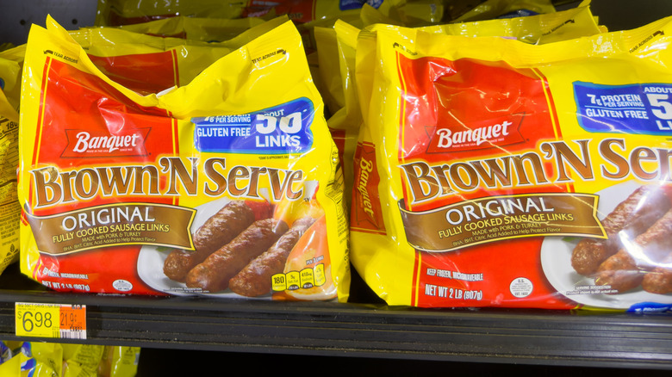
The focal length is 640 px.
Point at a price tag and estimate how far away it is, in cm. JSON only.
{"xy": [51, 320], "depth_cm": 53.2}
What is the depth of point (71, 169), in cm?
54.8
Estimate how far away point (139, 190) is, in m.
0.543
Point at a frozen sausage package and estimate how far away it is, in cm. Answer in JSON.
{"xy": [179, 171], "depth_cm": 54.6}
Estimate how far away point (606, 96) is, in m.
0.534
